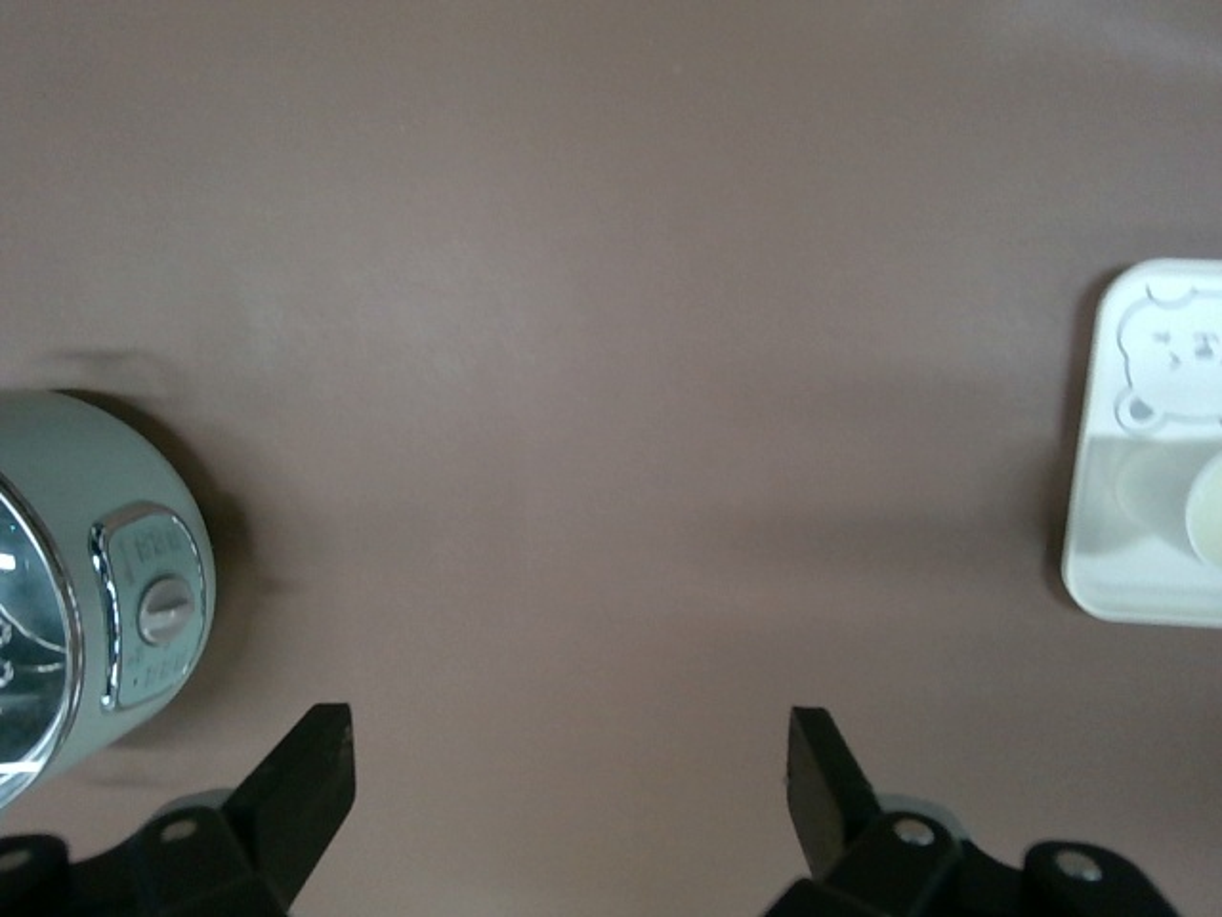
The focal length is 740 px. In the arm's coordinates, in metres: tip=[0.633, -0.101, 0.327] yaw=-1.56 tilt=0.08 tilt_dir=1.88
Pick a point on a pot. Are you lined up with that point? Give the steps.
Pot: at (86, 574)
Spot straight below the gripper: (641, 504)
Gap right in the image ~ -0.294 m
Gap up in the image ~ -0.017 m
Image right, in the arm's axes = (cos(yaw), sin(yaw)) = (cos(-1.56), sin(-1.56)) = (0.011, -1.000)
Image up, in the arm's axes = (-sin(yaw), cos(yaw)) = (1.000, 0.011)
Move = gap right * image right + gap up * image up = -0.294 * (0.011, -1.000) + (-0.017) * (1.000, 0.011) = (-0.020, 0.294) m
Target = tip + move = (0.633, -0.101) + (-0.020, 0.294) = (0.613, 0.193) m
Distance to move = sqrt((-0.020)**2 + 0.294**2) = 0.295 m
Lined up (within 0.02 m)? 0.295 >= 0.02, so no
